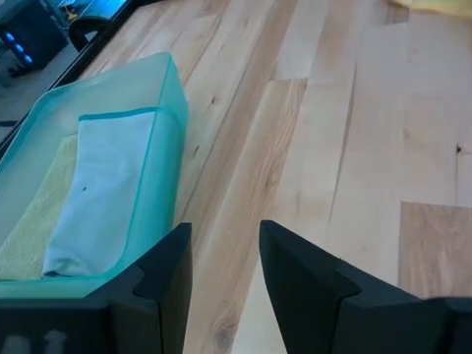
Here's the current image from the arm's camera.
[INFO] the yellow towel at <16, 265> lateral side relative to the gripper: Left
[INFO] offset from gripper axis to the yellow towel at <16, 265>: 15.7 centimeters to the left, 9.9 centimeters down
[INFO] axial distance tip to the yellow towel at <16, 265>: 12.3 centimeters
